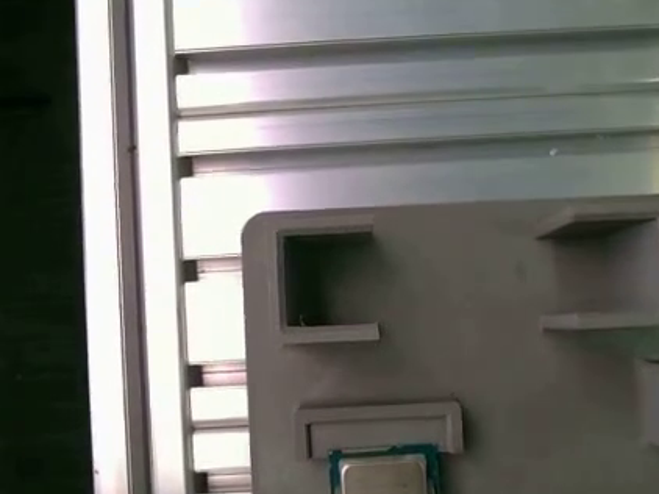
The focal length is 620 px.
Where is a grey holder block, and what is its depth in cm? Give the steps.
Position in the image: (352, 427)
Endpoints: (295, 433), (462, 426)
Span in the image = √((462 − 295)² + (433 − 426)²) = 167 px
Real span ≈ 5.8 cm
Depth = focal length × real span ÷ span in the image = 620 × 5.8 ÷ 167 = 21.5 cm
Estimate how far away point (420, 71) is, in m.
0.238
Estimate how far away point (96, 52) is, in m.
0.238
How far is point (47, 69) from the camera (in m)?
1.113
